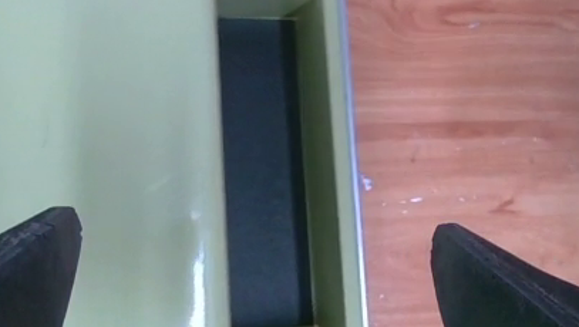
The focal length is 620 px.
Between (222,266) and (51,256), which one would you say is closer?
(51,256)

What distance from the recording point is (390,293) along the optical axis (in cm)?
47.3

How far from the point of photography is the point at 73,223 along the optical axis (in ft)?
0.482

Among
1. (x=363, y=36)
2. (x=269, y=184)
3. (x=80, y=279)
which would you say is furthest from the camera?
(x=363, y=36)

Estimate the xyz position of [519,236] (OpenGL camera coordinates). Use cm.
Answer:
(18.3, -5.8, -50.0)

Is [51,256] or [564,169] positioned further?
[564,169]

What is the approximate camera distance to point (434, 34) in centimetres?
49.9

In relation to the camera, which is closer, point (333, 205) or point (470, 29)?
point (333, 205)

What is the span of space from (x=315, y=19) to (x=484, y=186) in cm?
19.5

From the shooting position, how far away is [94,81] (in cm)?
25.5

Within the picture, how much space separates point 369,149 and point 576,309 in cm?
38.7

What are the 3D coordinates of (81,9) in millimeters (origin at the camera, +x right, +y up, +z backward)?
(-89, 66, -256)

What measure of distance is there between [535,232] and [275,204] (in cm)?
21.6

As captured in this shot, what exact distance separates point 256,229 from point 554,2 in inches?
12.50

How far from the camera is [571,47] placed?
1.722 ft

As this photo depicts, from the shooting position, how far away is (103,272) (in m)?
0.252

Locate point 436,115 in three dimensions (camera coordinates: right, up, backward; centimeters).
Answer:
(11.5, 3.8, -49.3)

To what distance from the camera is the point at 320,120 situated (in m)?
0.424

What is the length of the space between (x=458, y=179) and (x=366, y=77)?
10.9 centimetres

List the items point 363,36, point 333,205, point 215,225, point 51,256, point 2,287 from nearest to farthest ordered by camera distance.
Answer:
point 2,287 → point 51,256 → point 215,225 → point 333,205 → point 363,36

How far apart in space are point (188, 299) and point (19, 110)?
0.348 feet

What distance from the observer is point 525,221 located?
1.648ft

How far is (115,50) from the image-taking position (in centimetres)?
26.0
